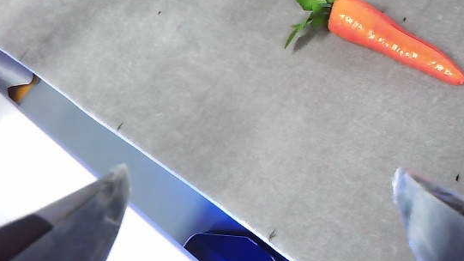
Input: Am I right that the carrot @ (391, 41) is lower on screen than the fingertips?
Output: No.
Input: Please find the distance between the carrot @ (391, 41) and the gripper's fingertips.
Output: Approx. 271mm.
